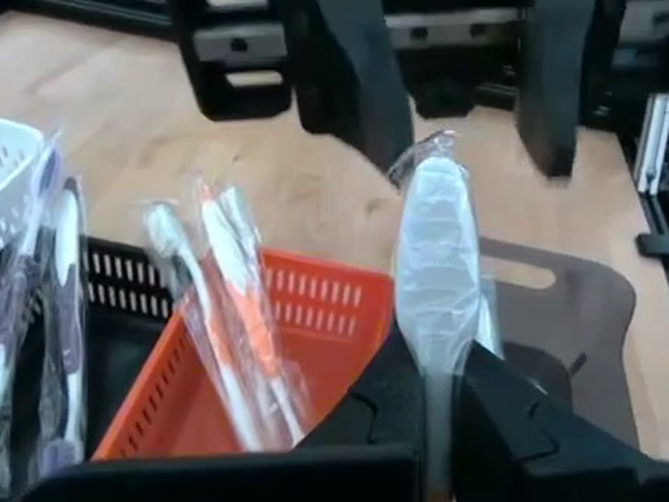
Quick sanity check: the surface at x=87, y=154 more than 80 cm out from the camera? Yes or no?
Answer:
No.
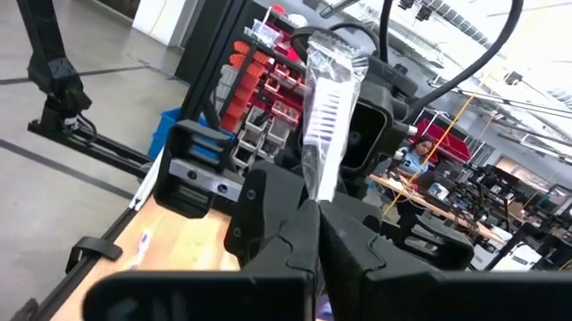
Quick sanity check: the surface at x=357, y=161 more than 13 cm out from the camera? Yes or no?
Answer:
Yes.
